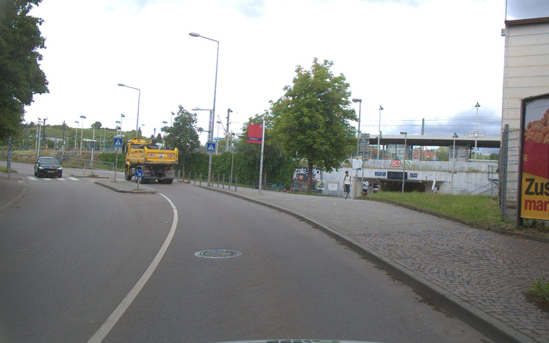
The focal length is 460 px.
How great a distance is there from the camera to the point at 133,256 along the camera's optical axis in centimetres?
801

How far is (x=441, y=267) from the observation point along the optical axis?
6.91m

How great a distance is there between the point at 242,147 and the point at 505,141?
139ft

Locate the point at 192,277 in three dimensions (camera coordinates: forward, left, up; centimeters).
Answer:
(664, 125, -149)

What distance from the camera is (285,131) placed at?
36041 mm

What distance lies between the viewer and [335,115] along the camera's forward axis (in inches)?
1507

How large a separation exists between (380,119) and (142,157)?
29534 mm

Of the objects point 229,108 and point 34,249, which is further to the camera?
point 229,108

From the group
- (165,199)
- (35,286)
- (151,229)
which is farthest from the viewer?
(165,199)

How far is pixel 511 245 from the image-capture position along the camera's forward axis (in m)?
9.07

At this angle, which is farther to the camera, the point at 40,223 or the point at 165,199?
the point at 165,199

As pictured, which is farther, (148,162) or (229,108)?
(229,108)

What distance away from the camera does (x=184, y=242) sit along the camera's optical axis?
9455 mm

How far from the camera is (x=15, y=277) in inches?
258

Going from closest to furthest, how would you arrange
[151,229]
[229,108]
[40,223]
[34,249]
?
1. [34,249]
2. [151,229]
3. [40,223]
4. [229,108]

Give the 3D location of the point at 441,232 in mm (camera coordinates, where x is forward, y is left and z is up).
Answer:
(10903, -3850, -1440)

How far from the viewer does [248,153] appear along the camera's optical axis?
2162 inches

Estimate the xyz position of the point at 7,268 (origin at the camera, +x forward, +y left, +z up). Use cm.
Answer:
(700, 412, -144)

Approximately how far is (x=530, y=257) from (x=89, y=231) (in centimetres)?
927

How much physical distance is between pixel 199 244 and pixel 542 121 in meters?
7.95

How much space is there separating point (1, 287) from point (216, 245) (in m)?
3.94

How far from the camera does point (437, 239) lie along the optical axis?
32.1ft

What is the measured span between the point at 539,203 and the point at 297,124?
2634cm
